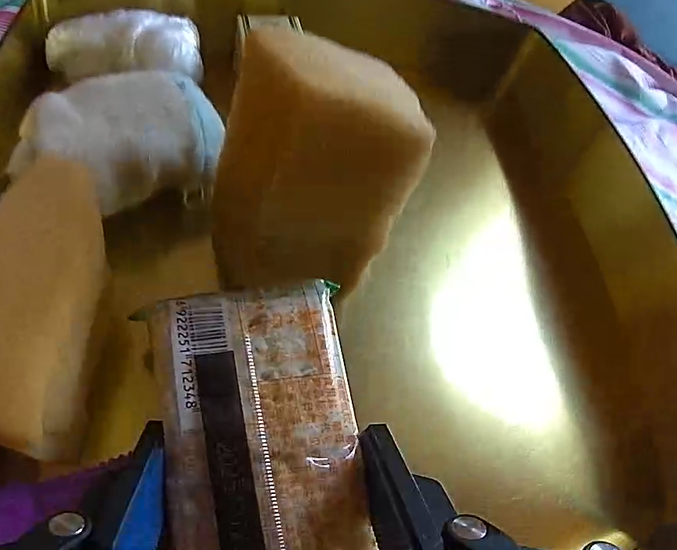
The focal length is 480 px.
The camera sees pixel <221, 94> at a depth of 20.9cm.
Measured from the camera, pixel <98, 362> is 13.2cm away.
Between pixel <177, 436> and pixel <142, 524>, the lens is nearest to pixel <142, 524>.
